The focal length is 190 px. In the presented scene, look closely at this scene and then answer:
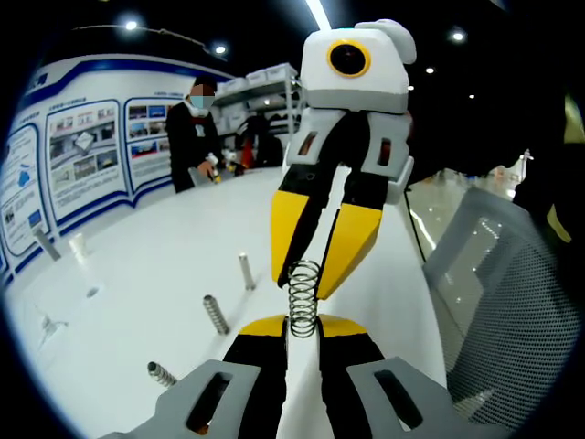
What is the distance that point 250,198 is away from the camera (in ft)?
2.435

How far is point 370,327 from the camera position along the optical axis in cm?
19.1

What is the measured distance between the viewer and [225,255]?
36.2 centimetres

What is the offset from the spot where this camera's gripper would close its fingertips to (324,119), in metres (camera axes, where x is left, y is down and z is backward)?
(-0.016, -0.133, -0.008)

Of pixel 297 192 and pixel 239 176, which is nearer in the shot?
pixel 297 192

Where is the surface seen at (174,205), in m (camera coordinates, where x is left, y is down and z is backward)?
(0.582, -0.089, -0.781)

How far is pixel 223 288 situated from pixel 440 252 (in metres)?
0.350

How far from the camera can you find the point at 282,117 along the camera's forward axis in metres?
2.080

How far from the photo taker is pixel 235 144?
2.213 m

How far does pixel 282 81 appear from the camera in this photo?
70.99 inches

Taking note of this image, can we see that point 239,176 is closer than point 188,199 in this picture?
No

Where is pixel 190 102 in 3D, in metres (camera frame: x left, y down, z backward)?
(0.751, -0.853, -1.016)

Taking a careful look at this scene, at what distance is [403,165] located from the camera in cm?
9.3

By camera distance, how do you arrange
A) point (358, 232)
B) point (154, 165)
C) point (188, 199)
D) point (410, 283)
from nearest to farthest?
point (358, 232)
point (410, 283)
point (188, 199)
point (154, 165)

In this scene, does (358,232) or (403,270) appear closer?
(358,232)

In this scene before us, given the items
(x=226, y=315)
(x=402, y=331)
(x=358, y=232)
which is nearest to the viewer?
(x=358, y=232)

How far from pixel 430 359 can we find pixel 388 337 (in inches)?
2.40

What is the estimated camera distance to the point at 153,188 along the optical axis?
1788mm

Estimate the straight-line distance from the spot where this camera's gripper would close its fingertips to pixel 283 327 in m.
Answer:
0.029

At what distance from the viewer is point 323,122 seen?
0.403ft

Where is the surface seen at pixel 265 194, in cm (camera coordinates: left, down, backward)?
(13.1, -12.3, -78.6)

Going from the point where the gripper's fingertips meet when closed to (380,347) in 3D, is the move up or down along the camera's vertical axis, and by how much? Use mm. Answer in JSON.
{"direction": "down", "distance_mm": 73}

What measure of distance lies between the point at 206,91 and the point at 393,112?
141.4 cm

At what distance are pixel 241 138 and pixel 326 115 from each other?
237.2cm

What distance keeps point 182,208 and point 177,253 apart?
0.435 m

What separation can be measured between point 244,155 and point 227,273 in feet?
7.030

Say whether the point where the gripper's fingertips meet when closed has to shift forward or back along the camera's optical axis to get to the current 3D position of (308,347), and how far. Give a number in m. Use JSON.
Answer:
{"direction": "forward", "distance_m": 0.061}
